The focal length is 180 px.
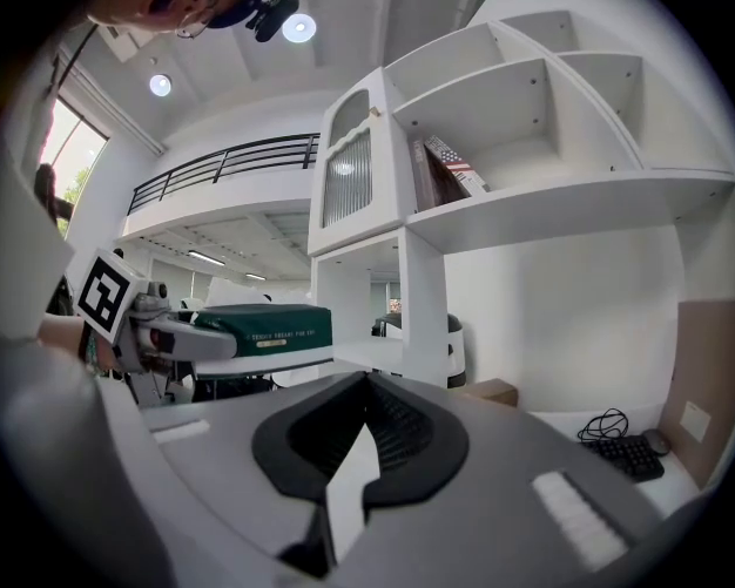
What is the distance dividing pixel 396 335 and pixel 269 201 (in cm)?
203.7

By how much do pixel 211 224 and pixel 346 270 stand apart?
3.640 meters

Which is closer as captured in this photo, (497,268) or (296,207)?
(497,268)

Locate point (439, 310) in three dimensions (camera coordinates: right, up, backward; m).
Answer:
(0.165, -0.038, -0.388)

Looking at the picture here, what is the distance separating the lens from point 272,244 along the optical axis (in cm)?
350.5

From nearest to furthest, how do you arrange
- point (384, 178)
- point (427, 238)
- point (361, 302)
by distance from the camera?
1. point (384, 178)
2. point (427, 238)
3. point (361, 302)

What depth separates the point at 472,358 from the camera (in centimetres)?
112.4

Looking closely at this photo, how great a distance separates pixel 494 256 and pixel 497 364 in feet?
2.109

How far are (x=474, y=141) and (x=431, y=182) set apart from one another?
25.9 centimetres

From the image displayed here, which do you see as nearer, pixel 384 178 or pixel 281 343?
pixel 281 343

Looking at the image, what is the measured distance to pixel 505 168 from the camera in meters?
0.359

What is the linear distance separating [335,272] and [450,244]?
0.322 metres

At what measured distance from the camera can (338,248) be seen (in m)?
0.412

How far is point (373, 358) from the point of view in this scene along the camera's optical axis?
1.108 ft

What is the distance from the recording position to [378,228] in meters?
0.319

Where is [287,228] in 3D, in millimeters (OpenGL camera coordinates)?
(-1524, 1239, -3059)

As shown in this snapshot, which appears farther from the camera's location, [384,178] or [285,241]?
[285,241]

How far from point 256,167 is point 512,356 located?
357.0cm

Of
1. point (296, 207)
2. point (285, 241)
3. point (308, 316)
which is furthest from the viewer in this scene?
point (285, 241)

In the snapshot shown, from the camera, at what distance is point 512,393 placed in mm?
701

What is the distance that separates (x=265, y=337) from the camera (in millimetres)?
171

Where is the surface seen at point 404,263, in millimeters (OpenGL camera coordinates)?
(63, 51, -293)

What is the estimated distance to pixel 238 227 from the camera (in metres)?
2.714
